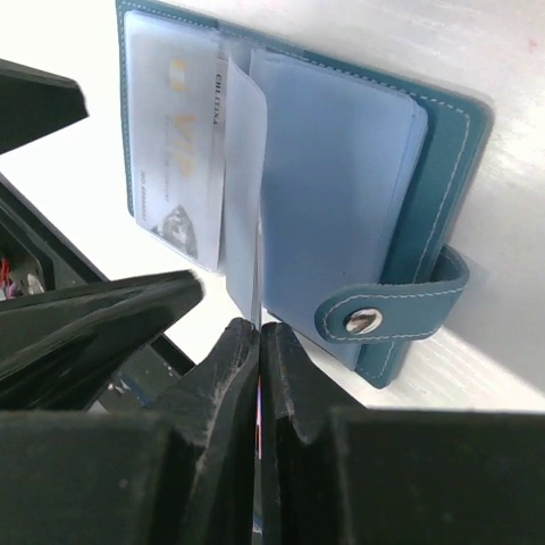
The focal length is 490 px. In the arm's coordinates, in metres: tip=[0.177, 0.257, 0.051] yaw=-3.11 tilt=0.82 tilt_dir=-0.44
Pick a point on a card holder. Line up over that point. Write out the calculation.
Card holder: pixel (344, 152)
Where the gripper would land: (319, 293)
Error right in the image ≈ 0.006 m
Error up in the image ≈ 0.050 m
Image right, in the arm's axes = (cos(yaw), sin(yaw)) = (cos(-3.11), sin(-3.11)) = (-1.000, -0.032)
Image up, in the arm's axes = (-sin(yaw), cos(yaw)) = (0.032, -1.000)
Move = error right · image right + error up · image up = 0.006 · (-1.000, -0.032) + 0.050 · (0.032, -1.000) = (-0.004, -0.050) m
Target = tip + move = (0.177, 0.257) + (-0.004, -0.050) = (0.173, 0.207) m
Distance to move = √((-0.004)² + (-0.050)²) = 0.050 m
Lined up before the move (within 0.02 m)? 0.050 ≥ 0.02, so no
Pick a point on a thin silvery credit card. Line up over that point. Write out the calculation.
Thin silvery credit card: pixel (174, 51)
Where the gripper would land: (319, 293)
Error right in the image ≈ -0.069 m
Error up in the image ≈ 0.070 m
Image right, in the arm's axes = (cos(yaw), sin(yaw)) = (cos(-3.11), sin(-3.11)) = (-1.000, -0.032)
Image up, in the arm's axes = (-sin(yaw), cos(yaw)) = (0.032, -1.000)
Move = error right · image right + error up · image up = -0.069 · (-1.000, -0.032) + 0.070 · (0.032, -1.000) = (0.071, -0.068) m
Target = tip + move = (0.177, 0.257) + (0.071, -0.068) = (0.248, 0.189) m
Distance to move = √(0.071² + (-0.068)²) = 0.098 m
Lined up before the move (within 0.02 m)? 0.098 ≥ 0.02, so no
